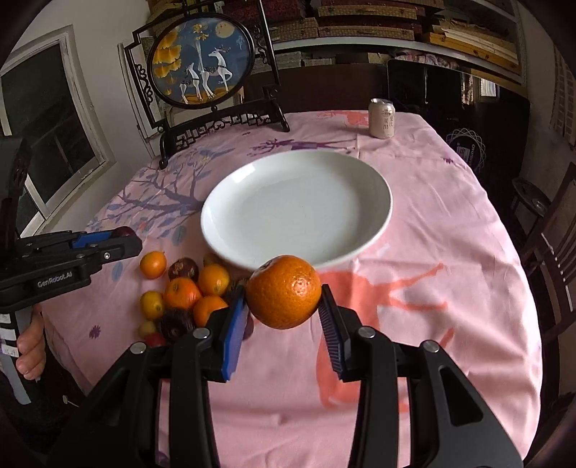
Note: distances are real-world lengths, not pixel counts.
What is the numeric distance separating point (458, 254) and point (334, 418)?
0.712 ft

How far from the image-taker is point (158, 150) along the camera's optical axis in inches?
53.95

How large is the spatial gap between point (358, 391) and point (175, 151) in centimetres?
72.1

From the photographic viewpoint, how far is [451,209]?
0.249 metres

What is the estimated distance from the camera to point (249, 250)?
26.3cm

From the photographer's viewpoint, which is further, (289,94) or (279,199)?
(289,94)

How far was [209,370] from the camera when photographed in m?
0.061

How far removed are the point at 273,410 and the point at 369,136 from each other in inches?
21.26

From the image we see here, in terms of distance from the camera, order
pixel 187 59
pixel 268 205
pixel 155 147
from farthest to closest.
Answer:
pixel 155 147 → pixel 187 59 → pixel 268 205

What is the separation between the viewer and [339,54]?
97.4cm

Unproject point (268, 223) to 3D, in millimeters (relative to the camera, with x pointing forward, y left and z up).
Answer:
(290, 21, 15)

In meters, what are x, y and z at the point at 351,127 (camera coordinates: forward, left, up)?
(0.515, -0.176, 0.283)

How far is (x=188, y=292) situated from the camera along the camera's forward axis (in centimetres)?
20.6

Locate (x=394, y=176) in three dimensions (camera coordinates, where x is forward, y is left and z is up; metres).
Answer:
(0.328, -0.181, 0.097)

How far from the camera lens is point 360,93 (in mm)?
951

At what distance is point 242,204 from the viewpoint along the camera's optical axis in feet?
1.077

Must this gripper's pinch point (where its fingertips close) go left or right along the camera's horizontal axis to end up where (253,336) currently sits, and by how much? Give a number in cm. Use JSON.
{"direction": "left", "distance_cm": 3.0}

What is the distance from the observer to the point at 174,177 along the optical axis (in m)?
0.480

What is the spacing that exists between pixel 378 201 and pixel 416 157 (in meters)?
0.196

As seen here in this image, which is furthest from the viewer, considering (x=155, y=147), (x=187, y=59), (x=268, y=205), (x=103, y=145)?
(x=155, y=147)

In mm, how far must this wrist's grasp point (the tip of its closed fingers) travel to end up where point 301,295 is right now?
26

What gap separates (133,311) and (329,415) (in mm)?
254

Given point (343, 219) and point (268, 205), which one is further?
point (268, 205)

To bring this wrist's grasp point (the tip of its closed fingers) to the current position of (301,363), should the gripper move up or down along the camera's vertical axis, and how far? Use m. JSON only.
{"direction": "down", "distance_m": 0.074}

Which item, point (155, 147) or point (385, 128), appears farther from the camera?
point (155, 147)

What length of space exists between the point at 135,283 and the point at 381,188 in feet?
1.193

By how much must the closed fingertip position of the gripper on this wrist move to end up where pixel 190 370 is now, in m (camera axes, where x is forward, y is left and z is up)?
(-0.075, 0.030, -0.005)
